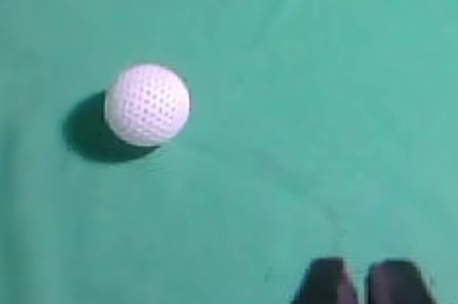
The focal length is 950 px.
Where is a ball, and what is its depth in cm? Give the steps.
Location: (149, 98)
Edges: (111, 87), (185, 124)
Apparent size = √((185 - 111)² + (124 - 87)²) = 83 px
Physical size ≈ 3.9 cm
Distance = focal length · physical size / apparent size = 950 · 3.9 / 83 = 44.6 cm
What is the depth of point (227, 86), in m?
0.507
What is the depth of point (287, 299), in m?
0.458
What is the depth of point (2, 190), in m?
0.471
